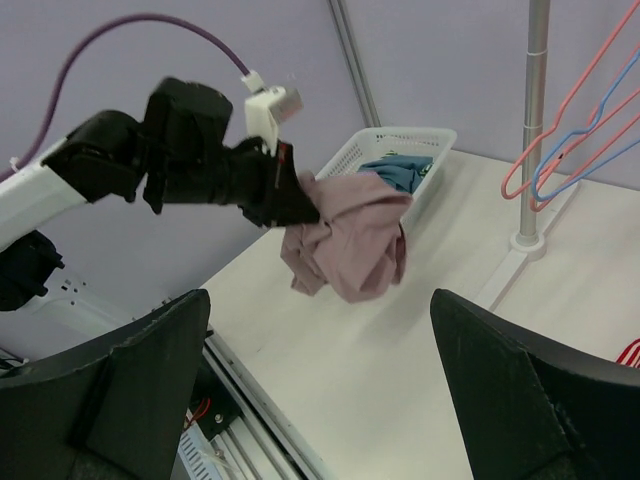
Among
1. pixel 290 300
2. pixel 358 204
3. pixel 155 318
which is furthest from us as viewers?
pixel 290 300

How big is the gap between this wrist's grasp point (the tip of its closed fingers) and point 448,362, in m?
0.051

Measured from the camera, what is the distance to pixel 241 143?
41.4 cm

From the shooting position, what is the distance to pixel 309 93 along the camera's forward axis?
3.189 ft

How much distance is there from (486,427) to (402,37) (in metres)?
0.911

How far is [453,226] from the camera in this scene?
0.784 m

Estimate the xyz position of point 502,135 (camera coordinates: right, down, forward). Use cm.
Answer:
(38.2, -23.3, 83.2)

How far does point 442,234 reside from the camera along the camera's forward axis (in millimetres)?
779

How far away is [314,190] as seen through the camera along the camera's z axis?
1.675 feet

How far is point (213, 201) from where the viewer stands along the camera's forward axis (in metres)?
0.407

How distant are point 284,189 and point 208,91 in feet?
0.425

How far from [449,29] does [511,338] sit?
0.818m

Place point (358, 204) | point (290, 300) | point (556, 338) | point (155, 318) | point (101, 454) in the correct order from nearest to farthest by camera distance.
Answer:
point (101, 454) < point (155, 318) < point (358, 204) < point (556, 338) < point (290, 300)

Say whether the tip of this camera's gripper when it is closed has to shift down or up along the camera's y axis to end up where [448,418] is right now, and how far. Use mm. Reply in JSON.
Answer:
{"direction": "down", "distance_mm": 220}

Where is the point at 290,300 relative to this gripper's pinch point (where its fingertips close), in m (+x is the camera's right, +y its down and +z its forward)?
(-0.066, 0.095, 0.648)

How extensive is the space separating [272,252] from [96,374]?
855mm

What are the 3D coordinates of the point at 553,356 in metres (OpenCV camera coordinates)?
(0.048, 0.024, 0.082)

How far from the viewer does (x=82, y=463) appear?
0.072 metres

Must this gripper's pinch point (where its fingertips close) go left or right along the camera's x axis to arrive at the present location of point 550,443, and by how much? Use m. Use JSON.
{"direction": "right", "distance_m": 0.044}

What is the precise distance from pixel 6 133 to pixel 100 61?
7.72 inches

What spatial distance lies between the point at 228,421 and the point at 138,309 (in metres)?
0.406

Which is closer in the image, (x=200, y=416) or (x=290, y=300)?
(x=200, y=416)

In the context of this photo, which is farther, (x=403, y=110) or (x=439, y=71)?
(x=403, y=110)

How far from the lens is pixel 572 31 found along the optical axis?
0.599 metres

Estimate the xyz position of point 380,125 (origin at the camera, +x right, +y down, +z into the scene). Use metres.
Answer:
(0.163, -0.342, 1.125)

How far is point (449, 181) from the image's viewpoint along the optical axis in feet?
2.901
